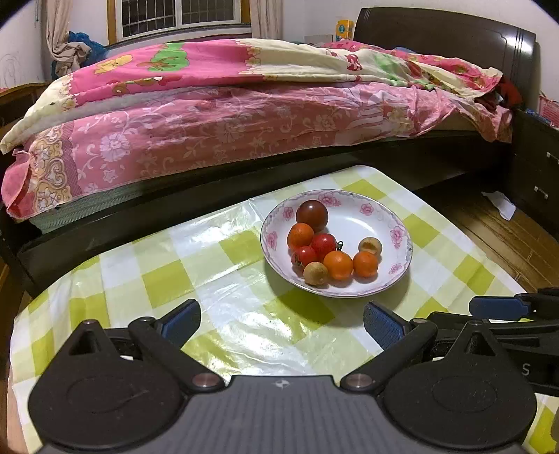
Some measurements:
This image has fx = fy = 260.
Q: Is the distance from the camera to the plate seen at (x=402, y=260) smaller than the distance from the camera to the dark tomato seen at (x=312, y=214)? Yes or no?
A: Yes.
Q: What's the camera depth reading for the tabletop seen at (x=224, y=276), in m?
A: Approx. 0.297 m.
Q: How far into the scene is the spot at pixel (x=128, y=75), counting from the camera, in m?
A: Approx. 0.302 m.
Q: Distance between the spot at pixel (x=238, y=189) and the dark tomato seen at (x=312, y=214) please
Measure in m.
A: Approx. 0.127 m.
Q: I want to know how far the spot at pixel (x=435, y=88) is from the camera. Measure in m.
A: Approx. 0.557 m.
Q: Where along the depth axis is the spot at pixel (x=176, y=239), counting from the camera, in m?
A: Approx. 0.333 m.
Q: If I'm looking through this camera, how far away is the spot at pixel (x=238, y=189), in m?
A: Approx. 0.382 m.
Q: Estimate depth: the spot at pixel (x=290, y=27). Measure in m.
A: Approx. 2.199 m.
